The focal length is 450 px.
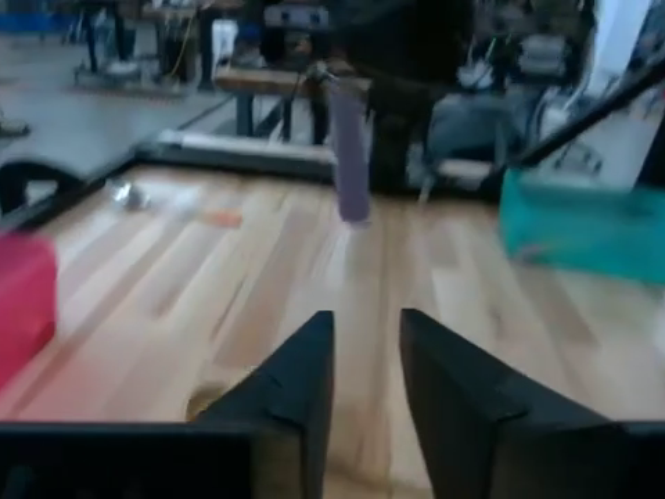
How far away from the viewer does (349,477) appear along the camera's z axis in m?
0.246

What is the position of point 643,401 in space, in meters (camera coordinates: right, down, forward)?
(0.221, 0.108, 0.315)

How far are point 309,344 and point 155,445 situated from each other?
0.050 m

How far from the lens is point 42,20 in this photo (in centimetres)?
529.6

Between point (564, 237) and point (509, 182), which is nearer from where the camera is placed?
point (564, 237)

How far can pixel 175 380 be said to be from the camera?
0.298m

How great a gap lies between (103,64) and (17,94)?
1.039 meters

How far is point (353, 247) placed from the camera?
0.485 m

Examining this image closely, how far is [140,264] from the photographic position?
42.2 cm

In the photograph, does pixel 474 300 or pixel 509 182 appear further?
pixel 509 182

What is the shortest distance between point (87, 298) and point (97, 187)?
0.242m

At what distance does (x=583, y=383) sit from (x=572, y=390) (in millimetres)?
14

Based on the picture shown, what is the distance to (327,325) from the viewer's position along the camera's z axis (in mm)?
95

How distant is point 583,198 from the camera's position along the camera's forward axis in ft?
1.789

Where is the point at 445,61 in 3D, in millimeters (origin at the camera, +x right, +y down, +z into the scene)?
(55, -92, 220)

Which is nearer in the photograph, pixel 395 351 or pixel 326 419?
pixel 326 419

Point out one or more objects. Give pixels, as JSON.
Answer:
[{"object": "purple handle", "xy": [349, 153]}]

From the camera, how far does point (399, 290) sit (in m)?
0.420
